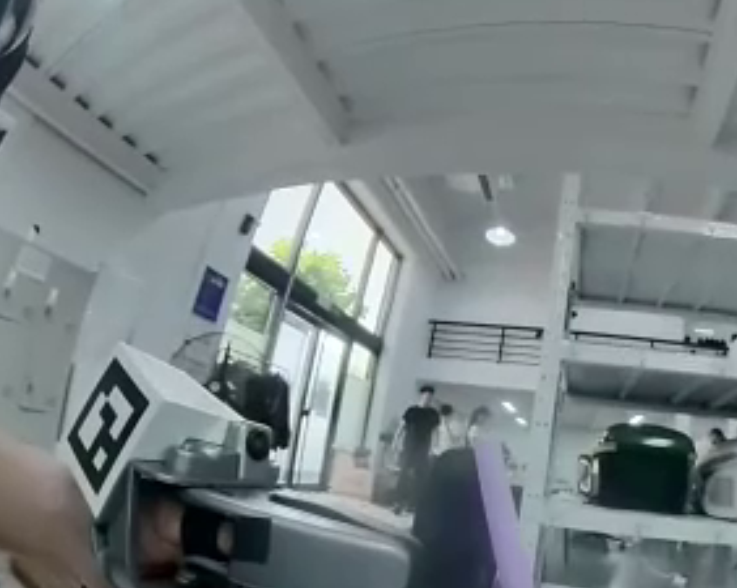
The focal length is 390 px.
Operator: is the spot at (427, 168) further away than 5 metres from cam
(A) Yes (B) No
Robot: (B) No
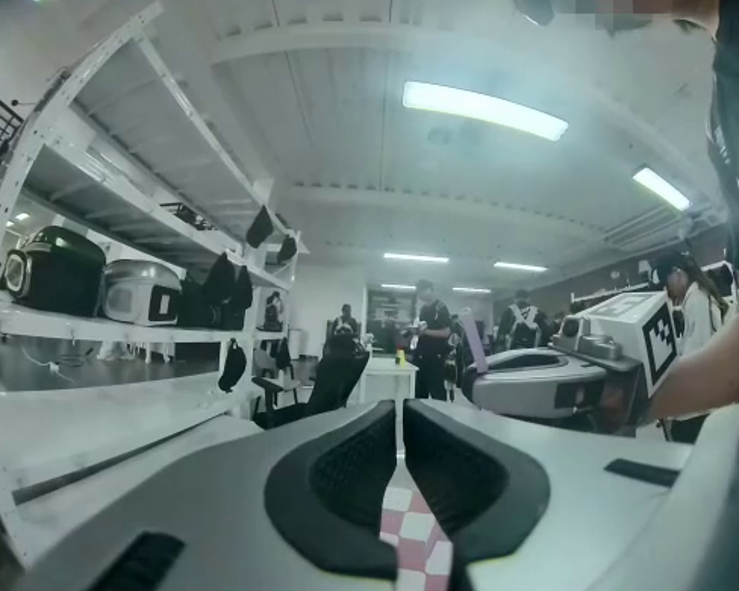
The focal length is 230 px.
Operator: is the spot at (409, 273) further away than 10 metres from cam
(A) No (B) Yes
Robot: (A) No
